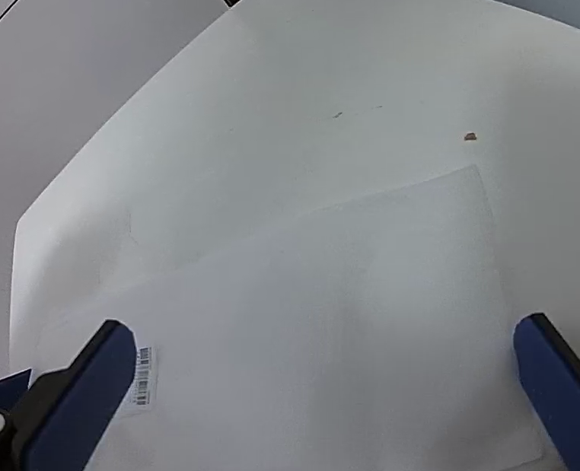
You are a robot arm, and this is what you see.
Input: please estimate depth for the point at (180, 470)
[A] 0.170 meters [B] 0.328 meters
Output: [A]
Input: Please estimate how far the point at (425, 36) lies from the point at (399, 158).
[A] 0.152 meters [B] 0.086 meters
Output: [B]
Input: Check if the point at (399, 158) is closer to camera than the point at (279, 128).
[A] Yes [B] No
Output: [A]
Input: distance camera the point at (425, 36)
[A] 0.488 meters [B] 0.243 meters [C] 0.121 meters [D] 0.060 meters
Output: [B]
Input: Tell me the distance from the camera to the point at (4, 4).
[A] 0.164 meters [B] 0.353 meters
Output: [B]
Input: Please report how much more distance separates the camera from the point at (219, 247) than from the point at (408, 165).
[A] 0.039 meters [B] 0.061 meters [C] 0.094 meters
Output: [A]
